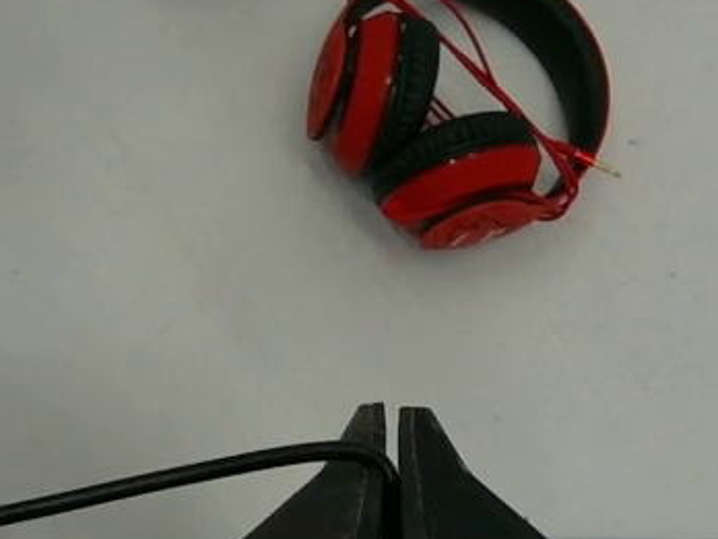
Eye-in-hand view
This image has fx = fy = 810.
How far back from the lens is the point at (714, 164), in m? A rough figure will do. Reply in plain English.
The camera sees the point at (714, 164) at a depth of 0.51m.
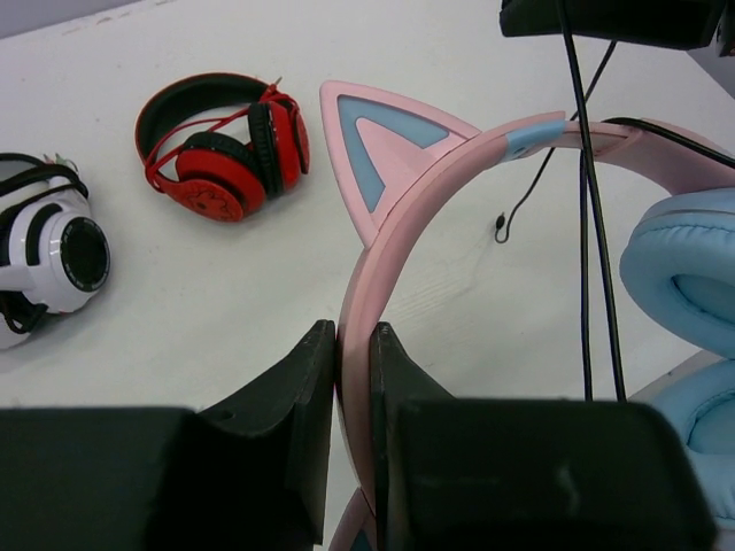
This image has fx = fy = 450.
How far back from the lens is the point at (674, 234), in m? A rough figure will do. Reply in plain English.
The camera sees the point at (674, 234) at a depth of 0.16m.
